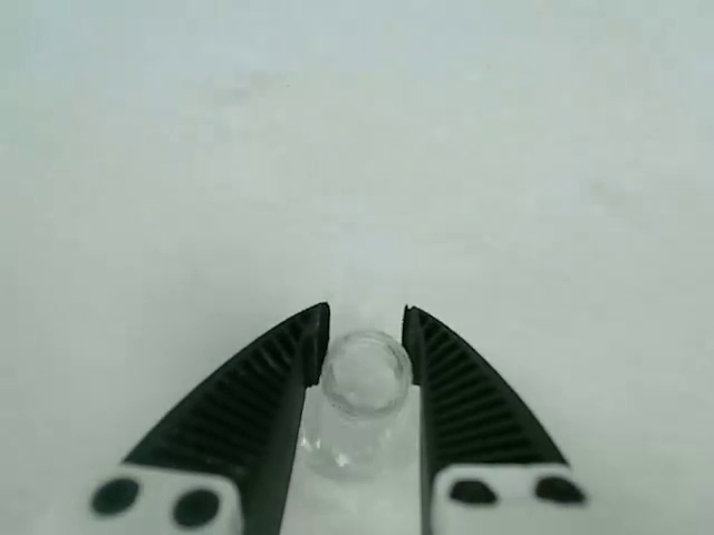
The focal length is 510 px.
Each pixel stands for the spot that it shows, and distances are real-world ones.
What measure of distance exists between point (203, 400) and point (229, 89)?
5.99 inches

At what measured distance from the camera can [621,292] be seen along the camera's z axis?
191mm

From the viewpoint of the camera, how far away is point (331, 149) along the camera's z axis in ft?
0.677

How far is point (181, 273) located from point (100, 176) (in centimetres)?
5.9

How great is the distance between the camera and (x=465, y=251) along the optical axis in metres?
0.200

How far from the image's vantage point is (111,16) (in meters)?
0.225

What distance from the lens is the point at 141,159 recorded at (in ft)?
0.748

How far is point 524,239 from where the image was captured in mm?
195

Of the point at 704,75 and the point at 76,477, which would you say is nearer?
the point at 704,75

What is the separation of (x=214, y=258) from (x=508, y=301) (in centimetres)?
12.6

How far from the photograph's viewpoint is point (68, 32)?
0.231m

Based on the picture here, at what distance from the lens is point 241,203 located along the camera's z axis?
219 mm

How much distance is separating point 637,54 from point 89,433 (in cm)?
29.0

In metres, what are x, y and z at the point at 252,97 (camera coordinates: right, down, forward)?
(-0.041, -0.068, 0.211)

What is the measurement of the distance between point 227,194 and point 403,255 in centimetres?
8.1

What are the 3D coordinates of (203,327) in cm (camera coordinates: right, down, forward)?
(-6.7, 3.0, 23.1)

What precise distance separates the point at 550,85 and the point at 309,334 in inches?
5.20

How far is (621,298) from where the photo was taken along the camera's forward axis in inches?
7.51

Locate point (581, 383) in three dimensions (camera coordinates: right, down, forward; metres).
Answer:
(0.090, 0.048, 0.198)
